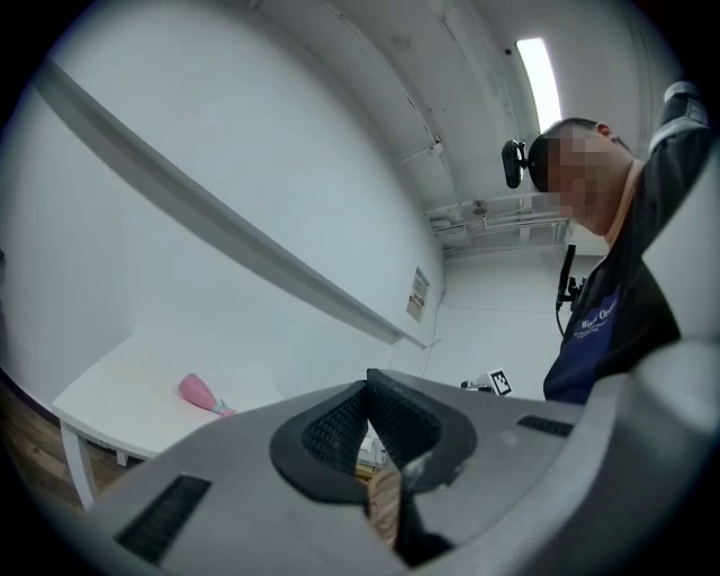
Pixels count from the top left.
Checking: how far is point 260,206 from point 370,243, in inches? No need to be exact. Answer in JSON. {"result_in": 32}
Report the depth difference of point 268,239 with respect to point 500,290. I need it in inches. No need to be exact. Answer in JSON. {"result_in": -48}
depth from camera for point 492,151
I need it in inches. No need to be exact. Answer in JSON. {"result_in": 51}
